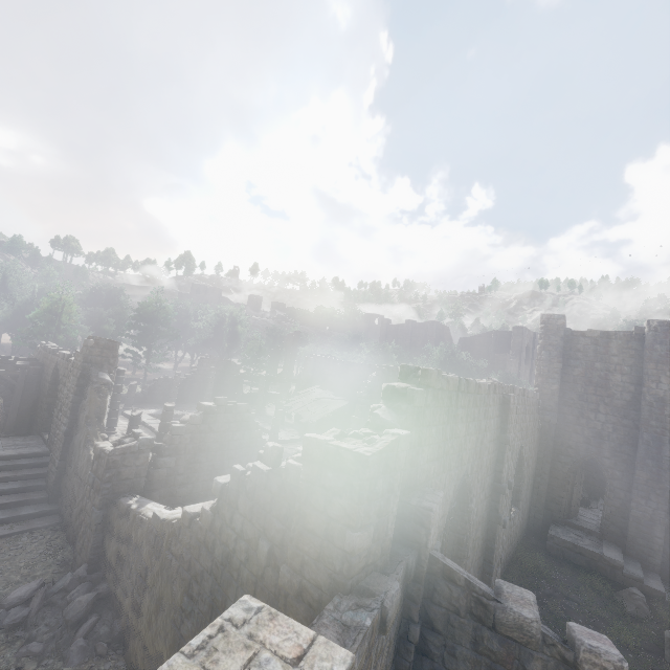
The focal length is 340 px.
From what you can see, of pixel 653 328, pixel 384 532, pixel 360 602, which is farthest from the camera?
pixel 653 328

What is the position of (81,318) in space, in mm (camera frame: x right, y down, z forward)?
(-34480, -2204, 45500)

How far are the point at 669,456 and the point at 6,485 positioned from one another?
101ft

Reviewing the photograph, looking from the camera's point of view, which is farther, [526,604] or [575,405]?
[575,405]

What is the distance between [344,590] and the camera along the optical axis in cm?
489

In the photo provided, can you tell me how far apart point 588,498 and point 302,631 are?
90.7 feet

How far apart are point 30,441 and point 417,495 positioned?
68.9 feet

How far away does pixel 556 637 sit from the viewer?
5.82 m

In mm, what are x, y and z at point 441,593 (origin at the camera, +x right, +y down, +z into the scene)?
(1990, 4833, 6273)

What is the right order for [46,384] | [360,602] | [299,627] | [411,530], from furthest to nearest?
[46,384] > [411,530] > [360,602] > [299,627]

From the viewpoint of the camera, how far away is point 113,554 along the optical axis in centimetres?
1026

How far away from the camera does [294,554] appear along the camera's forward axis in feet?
18.3

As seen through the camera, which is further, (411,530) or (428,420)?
(428,420)

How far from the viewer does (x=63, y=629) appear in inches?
359

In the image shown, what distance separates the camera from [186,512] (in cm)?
838

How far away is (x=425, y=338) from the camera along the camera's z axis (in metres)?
50.0

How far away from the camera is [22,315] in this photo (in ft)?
145

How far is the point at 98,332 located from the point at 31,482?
42825 millimetres

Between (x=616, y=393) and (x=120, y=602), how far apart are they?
79.2ft

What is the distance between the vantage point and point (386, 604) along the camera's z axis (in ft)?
15.8

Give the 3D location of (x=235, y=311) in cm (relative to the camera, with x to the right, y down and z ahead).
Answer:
(-1720, -405, 5762)

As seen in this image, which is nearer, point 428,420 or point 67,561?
point 428,420

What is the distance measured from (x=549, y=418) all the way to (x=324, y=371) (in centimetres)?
1849
